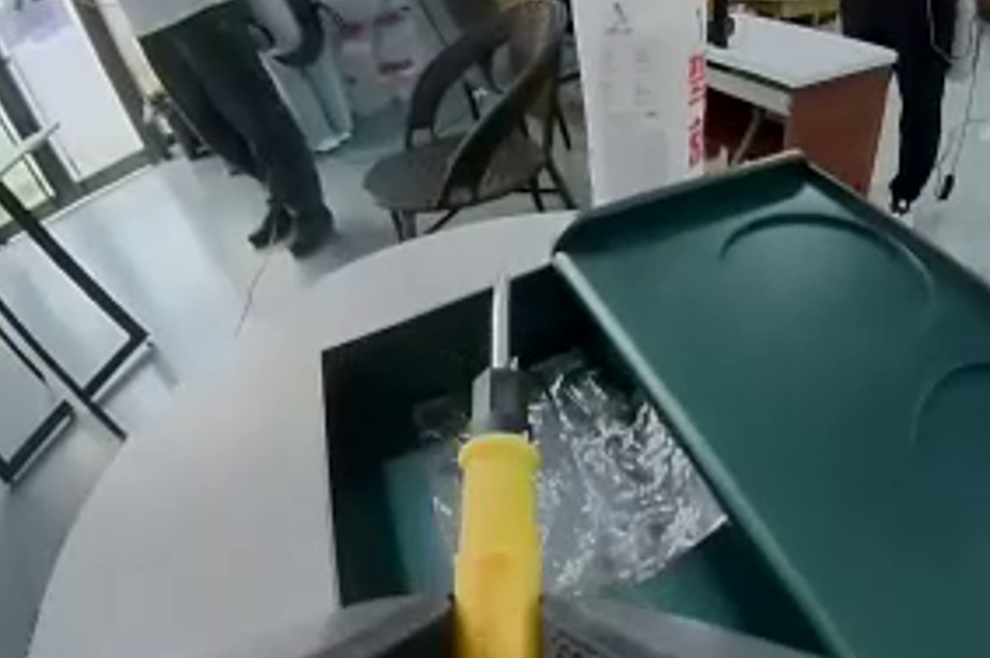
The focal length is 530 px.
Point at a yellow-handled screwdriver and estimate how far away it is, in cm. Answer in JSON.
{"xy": [495, 652], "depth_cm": 9.5}
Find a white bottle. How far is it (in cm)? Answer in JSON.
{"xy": [631, 26], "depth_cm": 21.2}
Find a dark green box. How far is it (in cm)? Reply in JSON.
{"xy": [935, 404], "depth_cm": 14.3}
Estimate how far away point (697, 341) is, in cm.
17.9
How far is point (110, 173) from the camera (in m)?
3.456
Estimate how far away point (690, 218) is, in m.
0.223
